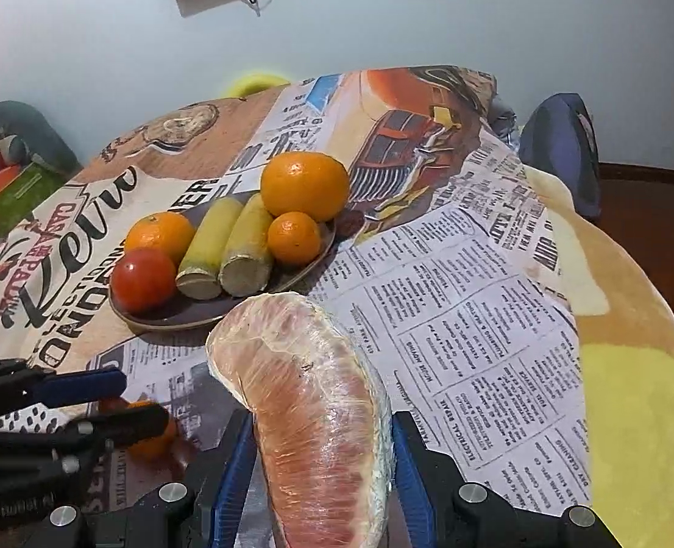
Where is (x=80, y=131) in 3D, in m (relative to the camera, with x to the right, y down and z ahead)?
(-1.073, -0.660, 1.266)

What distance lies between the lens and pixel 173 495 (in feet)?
0.219

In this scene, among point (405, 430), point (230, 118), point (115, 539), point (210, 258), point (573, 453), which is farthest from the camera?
point (230, 118)

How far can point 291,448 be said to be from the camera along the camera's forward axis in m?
0.098

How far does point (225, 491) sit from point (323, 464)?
3.0cm

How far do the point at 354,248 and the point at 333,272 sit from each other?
0.095 feet

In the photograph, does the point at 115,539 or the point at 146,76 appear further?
the point at 146,76

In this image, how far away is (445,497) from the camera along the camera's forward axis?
71 millimetres

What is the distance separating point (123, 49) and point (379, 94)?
1.217 metres

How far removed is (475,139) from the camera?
15.59 inches

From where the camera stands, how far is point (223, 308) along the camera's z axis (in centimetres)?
24.7

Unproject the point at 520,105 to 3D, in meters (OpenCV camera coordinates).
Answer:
(0.687, -0.655, 1.201)

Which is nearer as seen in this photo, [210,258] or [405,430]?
[405,430]

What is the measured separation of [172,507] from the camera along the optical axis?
6.3cm

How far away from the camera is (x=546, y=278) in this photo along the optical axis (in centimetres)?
22.3

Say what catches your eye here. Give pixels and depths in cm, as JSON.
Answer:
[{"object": "blue chair", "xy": [562, 152], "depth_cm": 105.5}, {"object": "plate", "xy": [159, 320], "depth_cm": 24.1}, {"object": "plastic-wrapped pomelo wedge", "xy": [312, 433], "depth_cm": 9.8}]

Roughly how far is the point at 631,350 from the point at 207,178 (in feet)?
1.560

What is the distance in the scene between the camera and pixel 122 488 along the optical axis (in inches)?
6.13
